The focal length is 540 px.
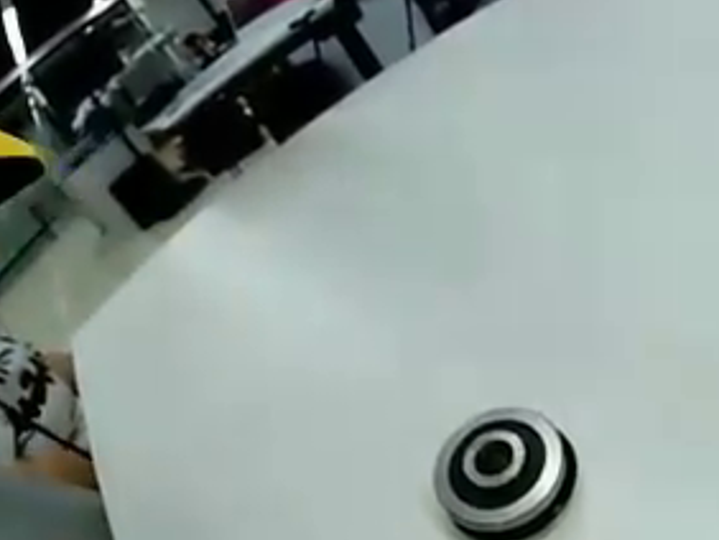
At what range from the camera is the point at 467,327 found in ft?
0.765

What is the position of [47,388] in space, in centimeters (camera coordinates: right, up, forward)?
(-43.5, -15.0, 64.8)

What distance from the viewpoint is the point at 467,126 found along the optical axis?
404mm

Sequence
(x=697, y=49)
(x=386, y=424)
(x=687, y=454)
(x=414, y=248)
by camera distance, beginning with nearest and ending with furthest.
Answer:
(x=687, y=454) → (x=386, y=424) → (x=414, y=248) → (x=697, y=49)

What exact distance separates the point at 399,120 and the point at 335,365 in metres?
0.298

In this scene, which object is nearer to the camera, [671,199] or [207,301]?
[671,199]

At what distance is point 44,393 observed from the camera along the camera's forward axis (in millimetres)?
639

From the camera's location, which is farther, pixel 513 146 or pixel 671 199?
pixel 513 146

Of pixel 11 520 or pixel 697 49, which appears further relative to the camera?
pixel 697 49

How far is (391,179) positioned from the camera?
15.39 inches

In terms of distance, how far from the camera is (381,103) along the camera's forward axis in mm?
564

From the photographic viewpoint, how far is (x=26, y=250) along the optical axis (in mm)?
4292

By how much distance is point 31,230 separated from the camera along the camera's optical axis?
14.022 feet

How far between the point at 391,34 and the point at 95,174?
2.350 metres

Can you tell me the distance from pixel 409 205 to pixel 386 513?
8.38 inches

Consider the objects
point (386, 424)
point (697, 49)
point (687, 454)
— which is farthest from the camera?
point (697, 49)

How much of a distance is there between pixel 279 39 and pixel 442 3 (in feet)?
5.046

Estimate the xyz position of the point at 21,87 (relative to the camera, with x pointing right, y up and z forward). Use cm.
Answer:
(-295.0, 174.4, 394.4)

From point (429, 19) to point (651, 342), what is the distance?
200.1 cm

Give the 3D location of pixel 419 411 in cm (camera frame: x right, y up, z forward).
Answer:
(2.4, -5.6, 20.9)

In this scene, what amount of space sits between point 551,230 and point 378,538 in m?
0.167

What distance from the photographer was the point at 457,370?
0.708ft

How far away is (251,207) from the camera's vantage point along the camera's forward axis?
50.0 centimetres
